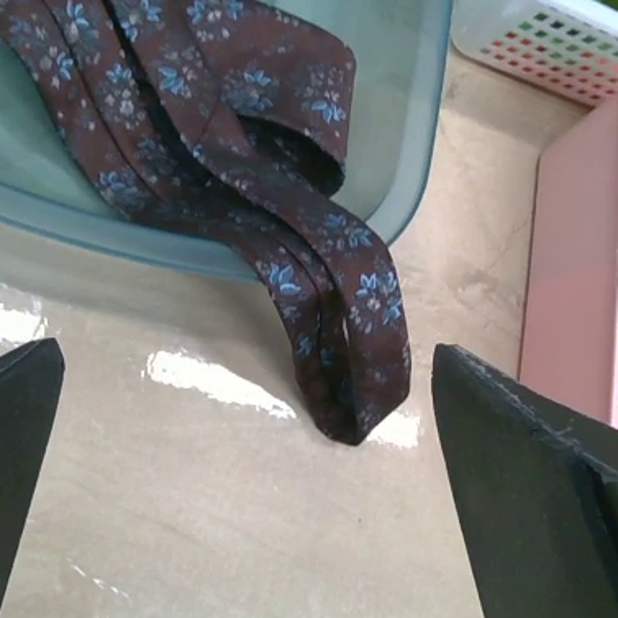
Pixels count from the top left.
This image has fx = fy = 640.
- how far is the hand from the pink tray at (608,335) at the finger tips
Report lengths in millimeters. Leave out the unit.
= 217
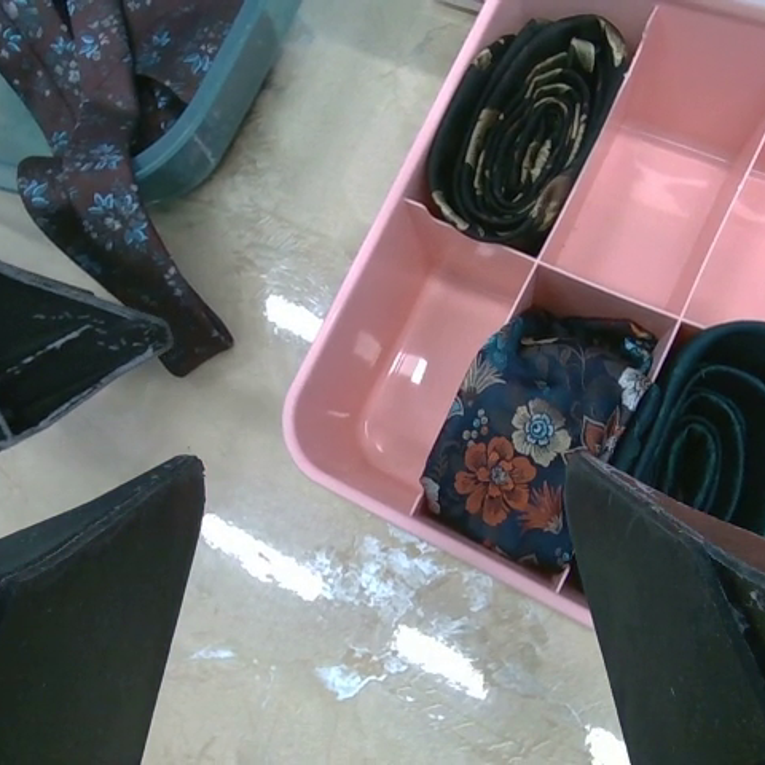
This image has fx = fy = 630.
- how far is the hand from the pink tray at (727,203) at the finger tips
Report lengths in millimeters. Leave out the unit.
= 198
